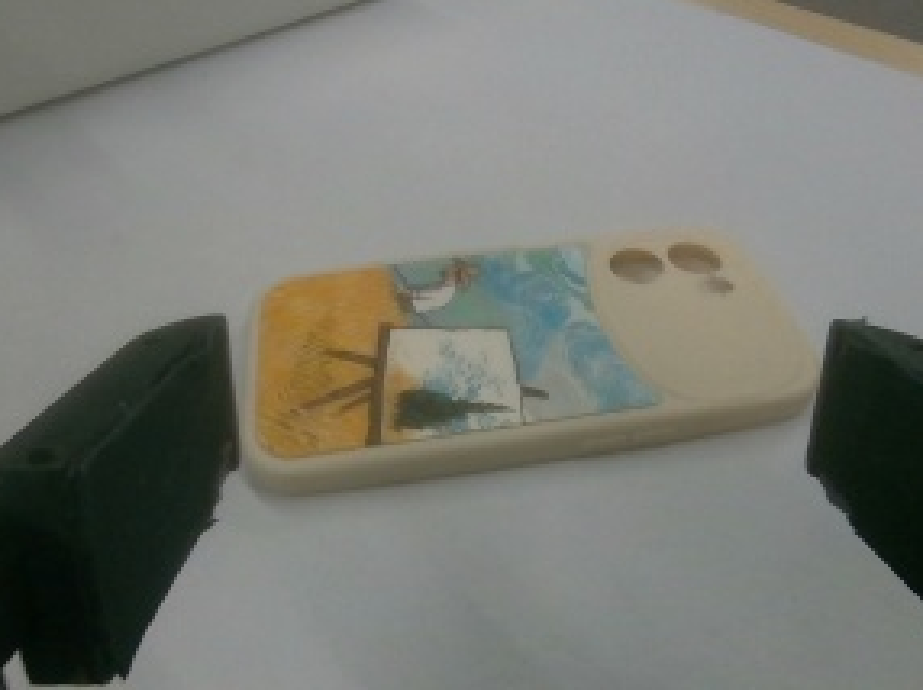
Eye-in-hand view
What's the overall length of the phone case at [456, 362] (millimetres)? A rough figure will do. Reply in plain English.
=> It's about 166 mm long.
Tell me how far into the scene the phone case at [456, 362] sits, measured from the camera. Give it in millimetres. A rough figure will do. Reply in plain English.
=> The phone case at [456, 362] sits about 209 mm away.
